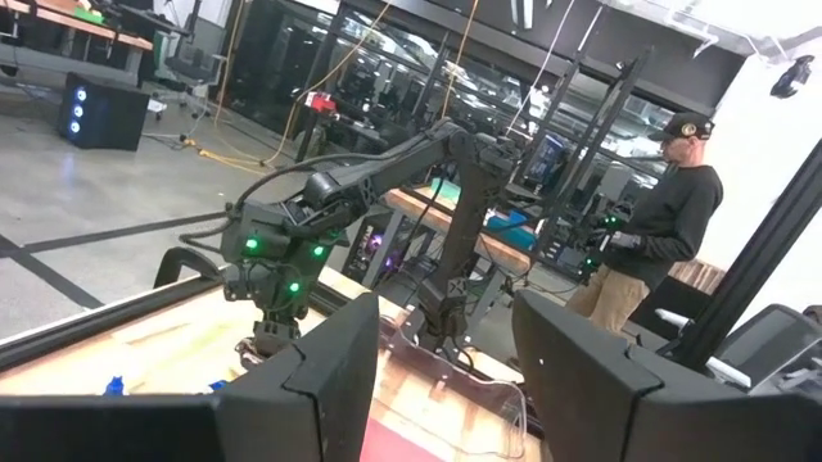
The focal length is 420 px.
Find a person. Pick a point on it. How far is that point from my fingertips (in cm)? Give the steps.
Where the fingertips would meet: pixel (452, 307), depth ≈ 11.0 cm
Person: pixel (662, 225), depth ≈ 189.6 cm
Forward = object depth - fingertip depth = 189.6 - 11.0 = 178.6 cm
Right of the fingertips ≈ 112.9 cm
Down from the fingertips ≈ -6.4 cm
Distance = √(forward² + right² + down²) = √(178.6² + 112.9² + (-6.4)²) = 211.4 cm
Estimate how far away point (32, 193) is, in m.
2.411
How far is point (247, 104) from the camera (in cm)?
542.3
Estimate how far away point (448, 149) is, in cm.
58.4
